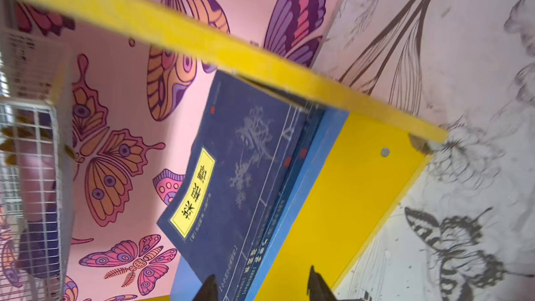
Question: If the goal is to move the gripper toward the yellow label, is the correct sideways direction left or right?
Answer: left

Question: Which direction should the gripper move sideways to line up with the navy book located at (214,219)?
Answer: left

